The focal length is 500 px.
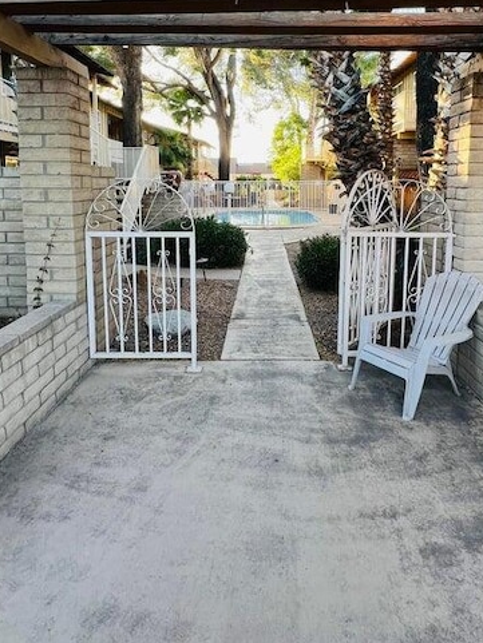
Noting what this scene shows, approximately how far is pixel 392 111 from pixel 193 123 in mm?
18337

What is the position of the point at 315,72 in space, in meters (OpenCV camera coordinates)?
(0.87, -2.95, 5.47)

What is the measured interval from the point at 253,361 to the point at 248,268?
449 centimetres

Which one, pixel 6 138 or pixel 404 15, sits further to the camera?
pixel 6 138

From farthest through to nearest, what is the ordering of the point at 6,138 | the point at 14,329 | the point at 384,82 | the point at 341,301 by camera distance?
the point at 6,138, the point at 384,82, the point at 341,301, the point at 14,329

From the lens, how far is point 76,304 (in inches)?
169

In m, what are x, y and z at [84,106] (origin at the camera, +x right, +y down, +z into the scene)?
(-1.36, -1.89, 4.17)

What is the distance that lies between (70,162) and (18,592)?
115 inches

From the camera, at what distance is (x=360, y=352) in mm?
4055

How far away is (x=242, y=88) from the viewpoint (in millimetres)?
21648

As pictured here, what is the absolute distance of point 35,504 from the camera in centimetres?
284

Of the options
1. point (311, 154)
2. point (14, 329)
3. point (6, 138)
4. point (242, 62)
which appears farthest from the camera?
point (311, 154)

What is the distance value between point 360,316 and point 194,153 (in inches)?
1014

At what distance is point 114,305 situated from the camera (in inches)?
218

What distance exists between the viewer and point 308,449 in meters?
3.31

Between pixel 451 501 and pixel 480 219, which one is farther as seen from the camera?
pixel 480 219

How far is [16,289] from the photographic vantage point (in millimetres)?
4924

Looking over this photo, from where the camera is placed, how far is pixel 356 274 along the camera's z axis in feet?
17.2

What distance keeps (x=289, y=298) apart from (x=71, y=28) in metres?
4.36

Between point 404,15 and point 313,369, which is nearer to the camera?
point 404,15

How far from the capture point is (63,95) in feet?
12.5

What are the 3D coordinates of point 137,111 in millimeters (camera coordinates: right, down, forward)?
(-2442, -4957, 11166)

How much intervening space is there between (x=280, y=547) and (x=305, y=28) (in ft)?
10.2
